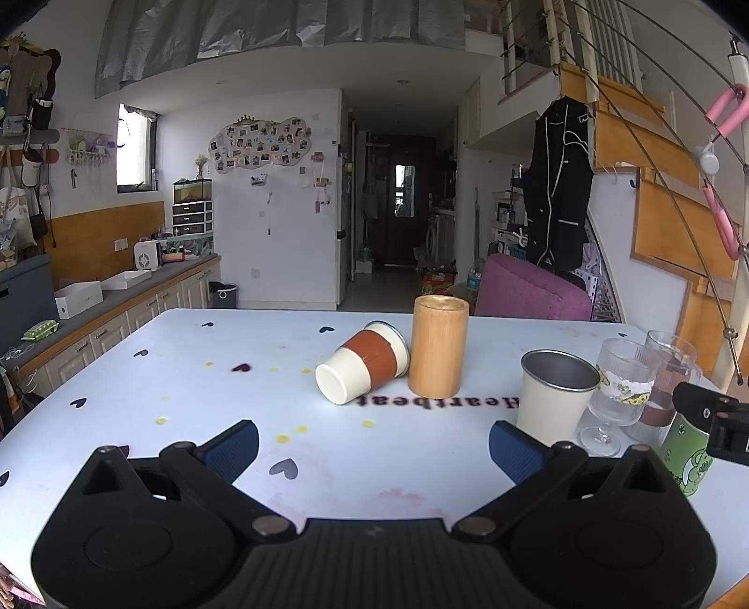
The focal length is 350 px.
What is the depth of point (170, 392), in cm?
42.7
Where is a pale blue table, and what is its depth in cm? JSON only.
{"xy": [141, 375], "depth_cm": 46.1}
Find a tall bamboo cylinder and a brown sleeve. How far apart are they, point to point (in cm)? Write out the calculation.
Tall bamboo cylinder: pixel (438, 349), depth ≈ 42.0 cm
Brown sleeve: pixel (374, 360), depth ≈ 42.5 cm
Difference in the image plane ≈ 7.8 cm
Depth difference = 42.5 − 42.0 = 0.5 cm
Straight-line distance = √(difference in the image plane² + depth difference²) = √(7.8² + 0.5²) = 7.8 cm
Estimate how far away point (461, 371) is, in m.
0.446
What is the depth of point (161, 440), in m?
0.334
